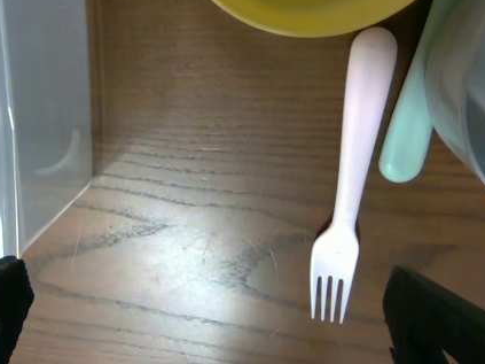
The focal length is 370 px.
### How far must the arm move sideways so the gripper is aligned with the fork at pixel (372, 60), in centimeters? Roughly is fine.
right 8 cm

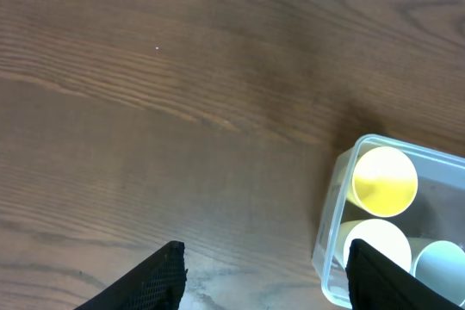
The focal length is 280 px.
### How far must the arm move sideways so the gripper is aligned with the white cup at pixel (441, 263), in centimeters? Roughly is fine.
right 21 cm

